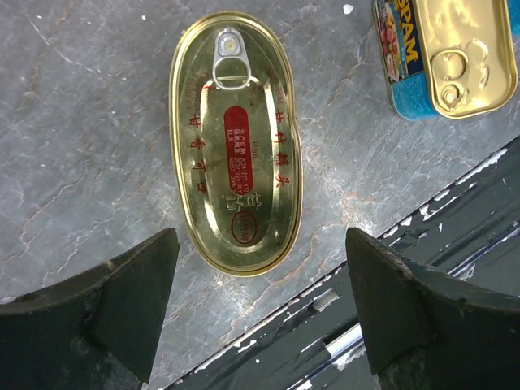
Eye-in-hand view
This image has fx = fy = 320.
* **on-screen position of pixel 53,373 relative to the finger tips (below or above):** below
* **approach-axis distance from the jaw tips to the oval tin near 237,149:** 6 cm
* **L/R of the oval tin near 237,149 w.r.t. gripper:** left
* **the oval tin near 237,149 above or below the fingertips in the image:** above
